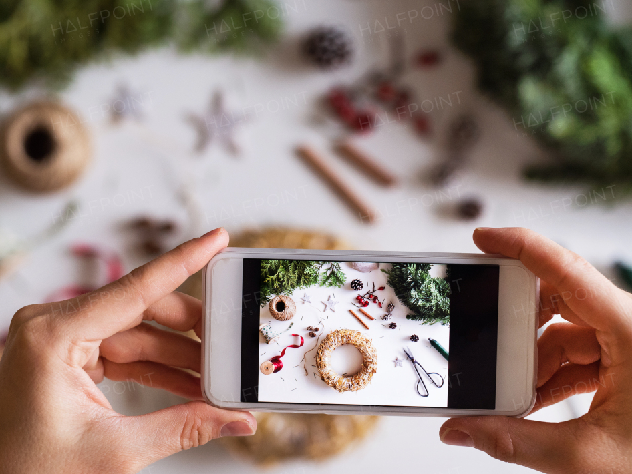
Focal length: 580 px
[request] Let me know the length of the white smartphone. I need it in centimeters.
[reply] 15.7 centimeters
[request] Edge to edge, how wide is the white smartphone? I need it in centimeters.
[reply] 7.6 centimeters
